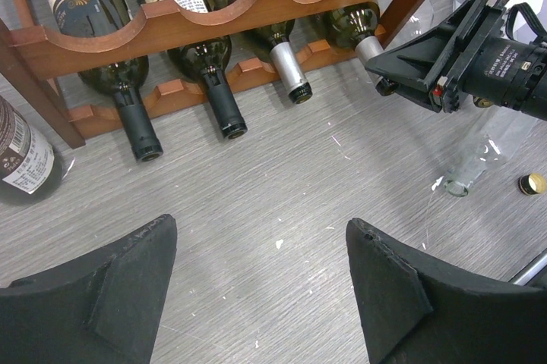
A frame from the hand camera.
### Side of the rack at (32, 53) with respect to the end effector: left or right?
left

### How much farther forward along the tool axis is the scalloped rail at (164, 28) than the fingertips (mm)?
approx. 180mm

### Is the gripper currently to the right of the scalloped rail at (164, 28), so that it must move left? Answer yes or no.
yes

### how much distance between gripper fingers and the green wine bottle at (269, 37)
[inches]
approx. 12.0in

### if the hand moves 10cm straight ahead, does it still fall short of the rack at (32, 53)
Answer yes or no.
yes

